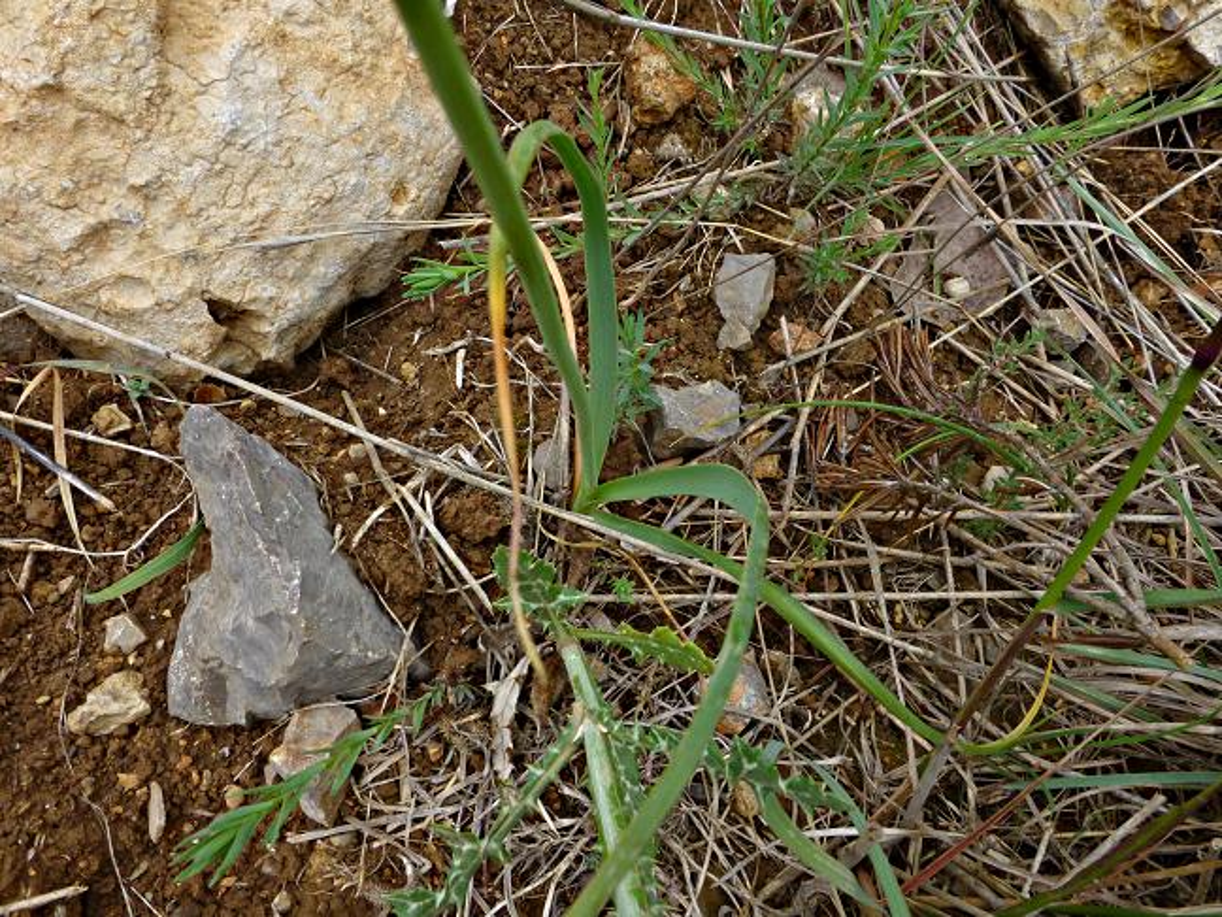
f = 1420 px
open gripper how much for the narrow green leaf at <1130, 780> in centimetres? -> 0.4 centimeters.
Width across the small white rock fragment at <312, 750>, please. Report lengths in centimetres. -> 2.8 centimeters.
